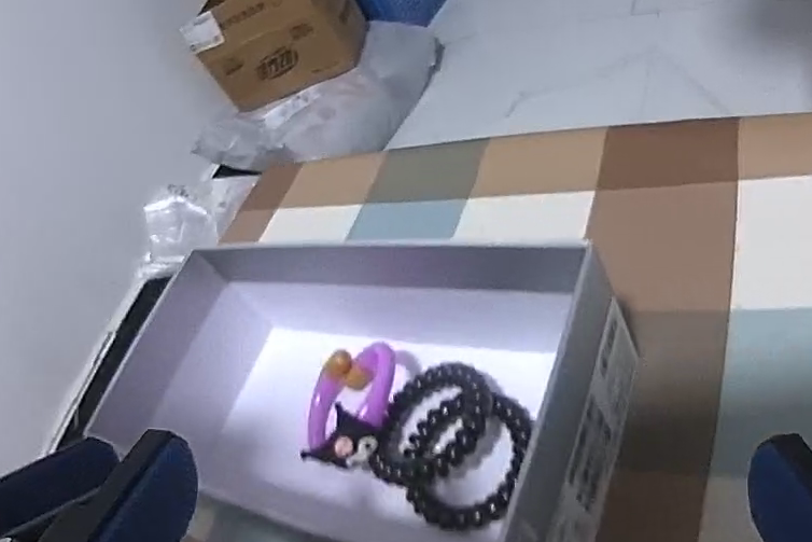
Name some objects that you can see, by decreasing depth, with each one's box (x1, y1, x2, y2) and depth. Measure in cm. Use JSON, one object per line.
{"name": "white plastic bag", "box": [195, 22, 439, 171], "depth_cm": 108.7}
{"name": "white plastic bag", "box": [143, 176, 257, 275], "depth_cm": 104.1}
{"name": "purple hair tie", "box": [307, 342, 396, 453], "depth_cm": 25.7}
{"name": "black beaded bracelet", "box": [369, 362, 533, 531], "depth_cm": 23.0}

